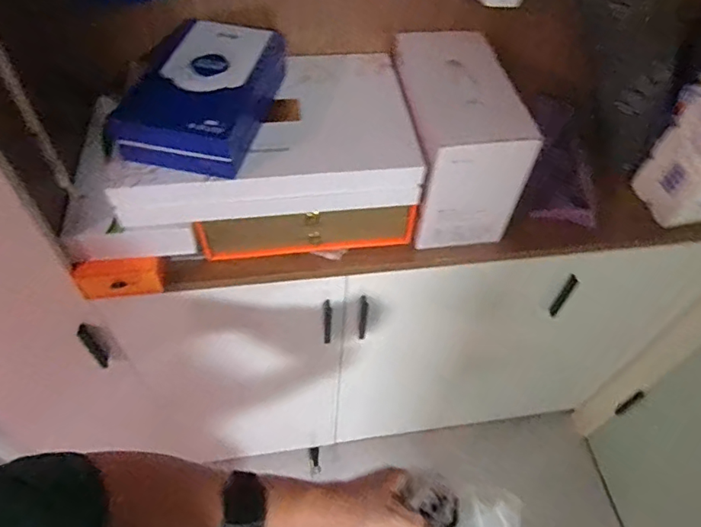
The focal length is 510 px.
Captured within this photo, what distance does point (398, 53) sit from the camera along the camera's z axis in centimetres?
71.3

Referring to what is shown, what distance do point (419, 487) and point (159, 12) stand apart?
636 millimetres

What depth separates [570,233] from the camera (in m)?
0.75

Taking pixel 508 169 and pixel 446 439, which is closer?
pixel 508 169

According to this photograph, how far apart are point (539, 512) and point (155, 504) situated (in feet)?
4.40

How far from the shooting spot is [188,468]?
0.44 m

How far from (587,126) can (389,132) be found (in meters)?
0.43

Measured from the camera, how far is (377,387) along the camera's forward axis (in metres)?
1.21

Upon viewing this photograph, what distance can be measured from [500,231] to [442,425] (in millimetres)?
776

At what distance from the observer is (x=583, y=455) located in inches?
57.57

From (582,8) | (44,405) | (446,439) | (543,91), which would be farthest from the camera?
(446,439)

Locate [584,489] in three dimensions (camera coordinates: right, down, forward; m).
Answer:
(0.640, 0.610, 1.416)

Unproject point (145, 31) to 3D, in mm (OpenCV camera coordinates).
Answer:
(-266, -303, 663)

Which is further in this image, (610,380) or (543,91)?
(610,380)

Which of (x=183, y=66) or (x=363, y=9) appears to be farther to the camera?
(x=363, y=9)

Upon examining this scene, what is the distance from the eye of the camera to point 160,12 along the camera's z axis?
65.5 centimetres

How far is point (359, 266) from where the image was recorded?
0.76 metres

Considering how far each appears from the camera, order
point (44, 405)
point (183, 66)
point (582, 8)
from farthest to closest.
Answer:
1. point (44, 405)
2. point (582, 8)
3. point (183, 66)

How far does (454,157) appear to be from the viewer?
58.9 cm

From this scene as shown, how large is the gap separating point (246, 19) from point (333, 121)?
0.599ft

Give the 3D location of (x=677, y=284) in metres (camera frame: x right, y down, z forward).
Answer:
(0.645, 0.040, 0.989)

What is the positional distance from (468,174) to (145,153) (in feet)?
1.24

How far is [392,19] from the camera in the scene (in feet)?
2.30
